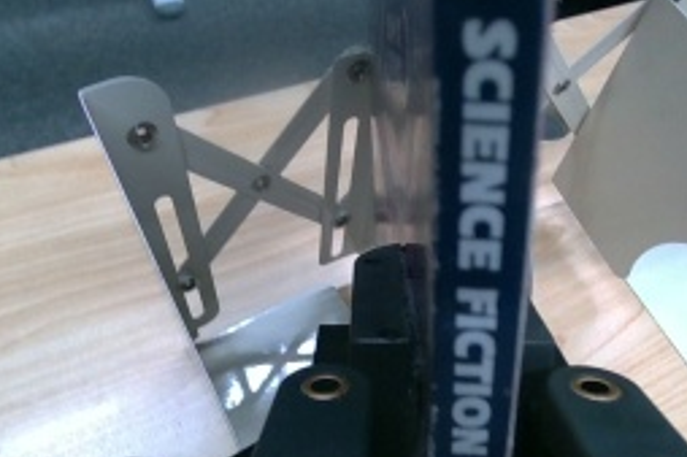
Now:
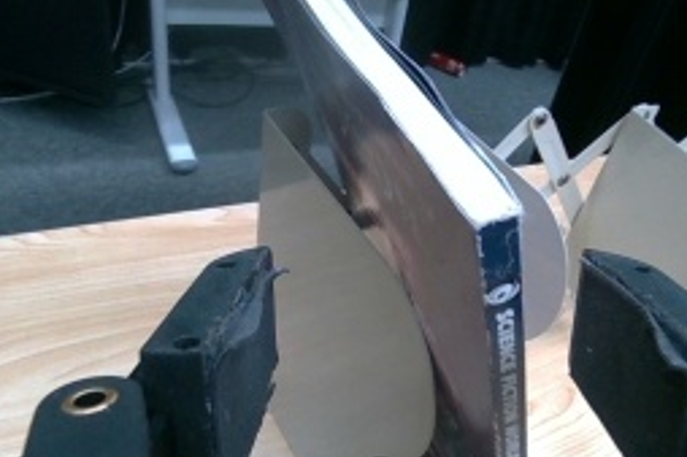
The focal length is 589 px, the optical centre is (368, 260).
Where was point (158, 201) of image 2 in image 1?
[146, 54]
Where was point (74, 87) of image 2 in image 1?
out of view
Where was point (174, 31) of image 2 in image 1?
out of view
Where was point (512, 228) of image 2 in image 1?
moved
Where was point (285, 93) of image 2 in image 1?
out of view
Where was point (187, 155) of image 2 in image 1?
out of view
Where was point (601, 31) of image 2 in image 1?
out of view
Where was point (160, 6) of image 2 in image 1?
out of view
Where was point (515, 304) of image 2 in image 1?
on the gripper
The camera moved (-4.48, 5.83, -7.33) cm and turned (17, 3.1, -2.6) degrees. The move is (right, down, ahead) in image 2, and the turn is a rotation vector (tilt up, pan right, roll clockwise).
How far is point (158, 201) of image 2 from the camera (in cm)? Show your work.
Match in image 1: (146, 54)
Lens distortion: small
With the camera's turn undone = (146, 54) rotated by (-17, -3.1, 2.6) degrees = (128, 224)
Parallax in x = 128 - 158 = -30 px
Pixels from centre = 128 - 368 = -240 px
Depth = (focal length * move right - pixels from centre * move ahead) / parallax = (589 * (-4.48) - (-240) * (-7.33)) / (-30) = (-2638.72 - 1759.2) / (-30) = -4397.92 / (-30) = 146.6 cm
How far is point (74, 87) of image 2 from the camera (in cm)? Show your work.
Match in image 1: out of view, so can't triangulate
Depth by eye ≈ 156.8 cm
